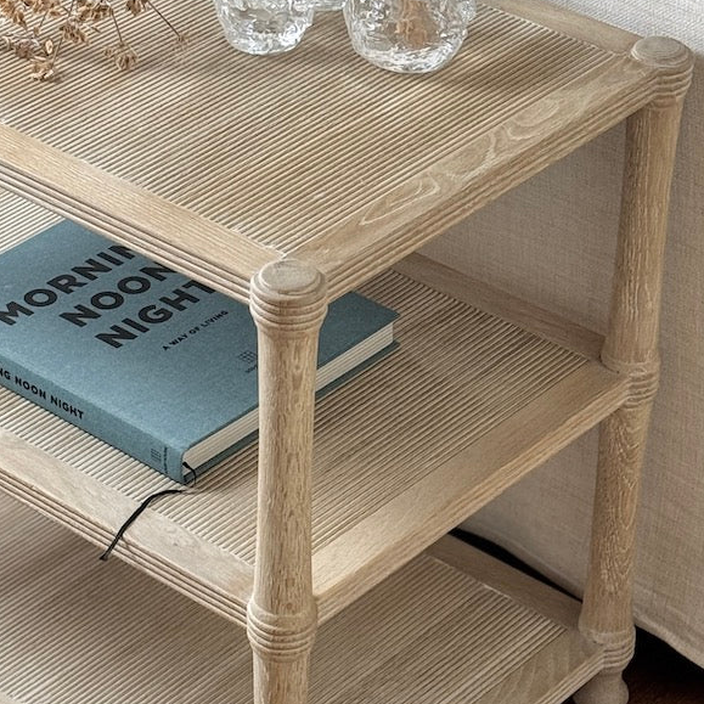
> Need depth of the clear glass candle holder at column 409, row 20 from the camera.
204 centimeters
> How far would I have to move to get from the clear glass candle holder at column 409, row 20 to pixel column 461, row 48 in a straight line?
7 centimeters
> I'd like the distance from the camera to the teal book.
217 centimeters
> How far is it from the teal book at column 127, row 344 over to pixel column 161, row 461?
12 centimeters
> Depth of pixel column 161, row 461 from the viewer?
209 centimeters
